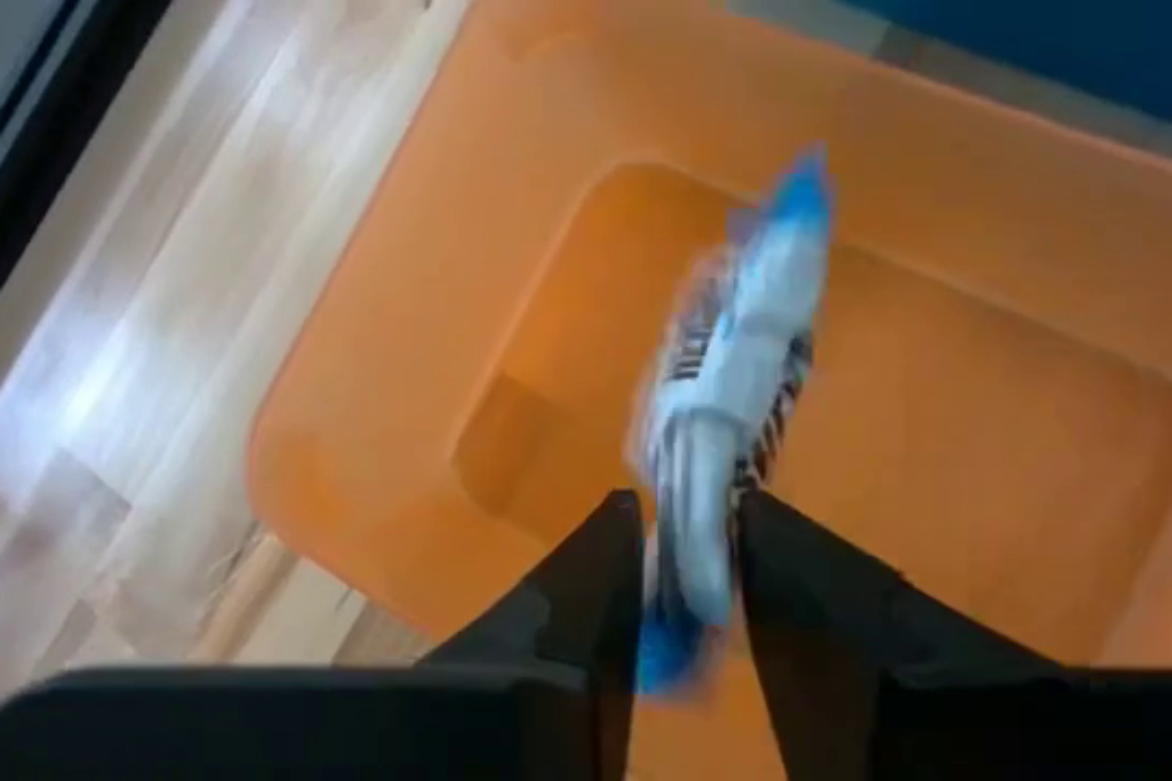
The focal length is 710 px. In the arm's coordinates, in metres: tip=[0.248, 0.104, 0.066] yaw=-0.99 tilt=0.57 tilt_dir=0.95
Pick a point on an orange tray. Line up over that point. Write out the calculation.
Orange tray: pixel (406, 391)
Spot straight below the gripper: (691, 520)
Error right in the image ≈ -0.075 m
Error up in the image ≈ 0.031 m
Image right, in the arm's axes = (cos(yaw), sin(yaw)) = (cos(-0.99), sin(-0.99)) = (0.549, -0.836)
Image up, in the arm's axes = (-sin(yaw), cos(yaw)) = (0.836, 0.549)
Move = error right * image right + error up * image up = -0.075 * (0.549, -0.836) + 0.031 * (0.836, 0.549) = (-0.015, 0.080) m
Goal = tip + move = (0.248, 0.104) + (-0.015, 0.080) = (0.233, 0.184) m
Distance to move = sqrt((-0.015)^2 + 0.080^2) = 0.081 m
Lined up before moving (within 0.02 m)? 0.081 >= 0.02, so no
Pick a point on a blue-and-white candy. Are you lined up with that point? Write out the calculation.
Blue-and-white candy: pixel (730, 372)
Spot straight below the gripper: (691, 520)
Error right in the image ≈ 0.008 m
Error up in the image ≈ 0.021 m
Image right, in the arm's axes = (cos(yaw), sin(yaw)) = (cos(-0.99), sin(-0.99)) = (0.549, -0.836)
Image up, in the arm's axes = (-sin(yaw), cos(yaw)) = (0.836, 0.549)
Move = error right * image right + error up * image up = 0.008 * (0.549, -0.836) + 0.021 * (0.836, 0.549) = (0.022, 0.005) m
Goal = tip + move = (0.248, 0.104) + (0.022, 0.005) = (0.270, 0.109) m
Distance to move = sqrt(0.022^2 + 0.005^2) = 0.023 m
Lined up (within 0.02 m)? 0.023 >= 0.02, so no
